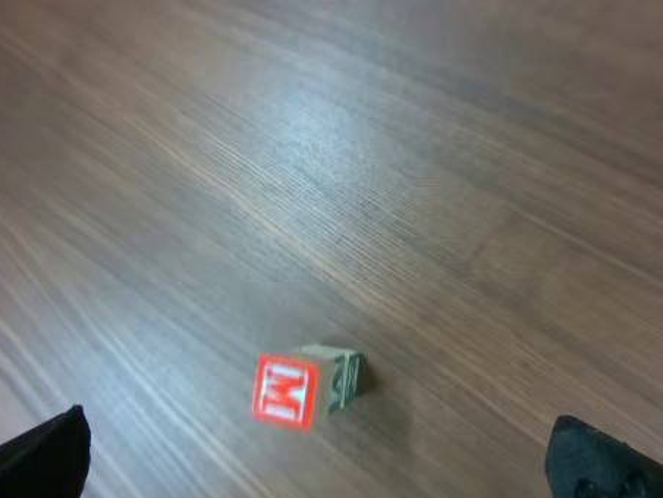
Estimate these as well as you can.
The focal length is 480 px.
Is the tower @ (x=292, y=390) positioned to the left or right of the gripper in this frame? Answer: left
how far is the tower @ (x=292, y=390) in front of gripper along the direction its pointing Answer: 106 mm
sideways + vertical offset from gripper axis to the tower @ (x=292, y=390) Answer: left by 13 mm; down by 75 mm
